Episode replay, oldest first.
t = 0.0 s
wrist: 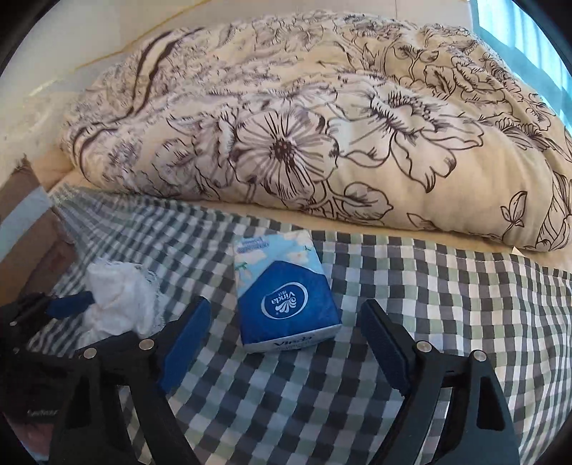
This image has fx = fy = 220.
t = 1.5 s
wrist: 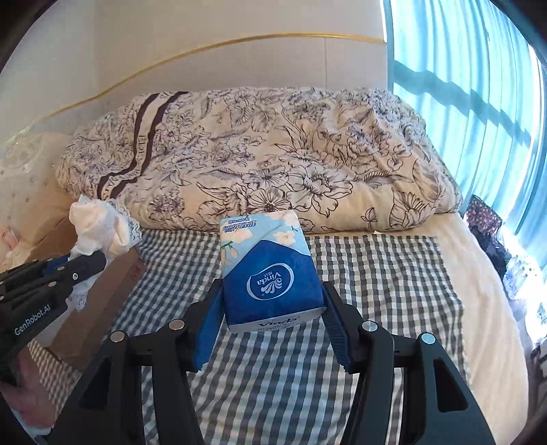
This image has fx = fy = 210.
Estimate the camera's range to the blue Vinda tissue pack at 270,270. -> 10.9 centimeters
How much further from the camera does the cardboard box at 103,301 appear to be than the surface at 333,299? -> 15.8 centimeters
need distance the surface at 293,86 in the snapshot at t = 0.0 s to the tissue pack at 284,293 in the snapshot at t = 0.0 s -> 21.7 centimeters
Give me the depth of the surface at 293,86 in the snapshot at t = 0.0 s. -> 20.2 centimeters
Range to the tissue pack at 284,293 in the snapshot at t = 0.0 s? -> 11.3 centimeters
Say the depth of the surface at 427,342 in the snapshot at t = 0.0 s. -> 6.7 centimeters
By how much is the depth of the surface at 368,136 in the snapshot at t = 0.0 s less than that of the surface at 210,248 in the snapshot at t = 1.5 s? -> 26.8 centimeters
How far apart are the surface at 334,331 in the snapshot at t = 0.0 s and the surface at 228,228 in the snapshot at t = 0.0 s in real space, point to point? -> 12.0 centimeters
